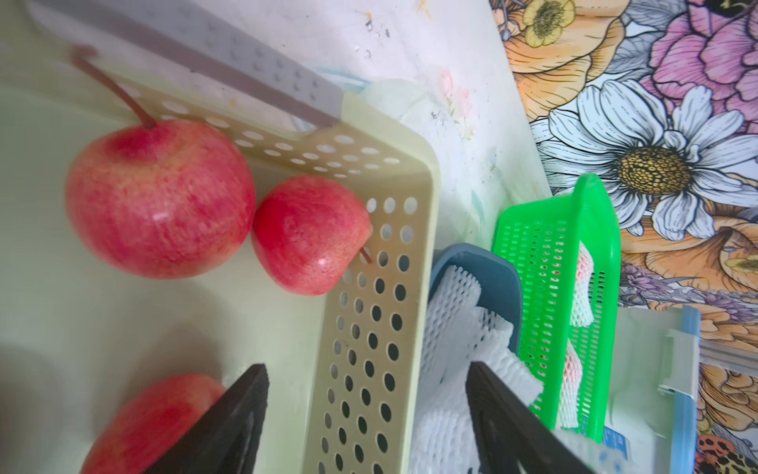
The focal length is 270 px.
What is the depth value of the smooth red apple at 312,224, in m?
0.123

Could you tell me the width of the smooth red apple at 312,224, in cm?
5.1

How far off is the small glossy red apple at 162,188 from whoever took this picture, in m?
0.092

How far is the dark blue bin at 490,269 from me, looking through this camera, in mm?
250

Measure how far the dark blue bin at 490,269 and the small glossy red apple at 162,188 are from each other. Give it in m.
0.248

